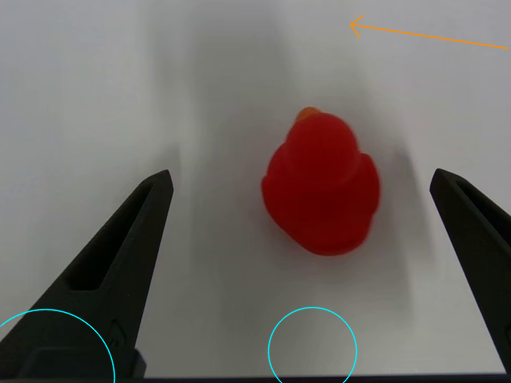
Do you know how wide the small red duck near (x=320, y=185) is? 0.044 metres
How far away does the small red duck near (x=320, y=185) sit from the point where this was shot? 0.116 metres
